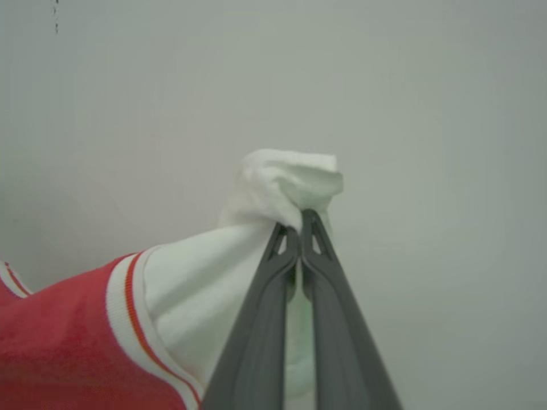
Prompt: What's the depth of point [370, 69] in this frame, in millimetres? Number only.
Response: 286

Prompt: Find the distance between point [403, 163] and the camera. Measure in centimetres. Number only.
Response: 30.5

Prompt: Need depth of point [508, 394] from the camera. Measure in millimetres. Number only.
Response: 355

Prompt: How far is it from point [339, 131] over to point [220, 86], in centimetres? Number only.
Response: 13.9

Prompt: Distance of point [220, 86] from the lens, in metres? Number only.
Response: 0.306

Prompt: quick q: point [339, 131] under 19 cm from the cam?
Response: No

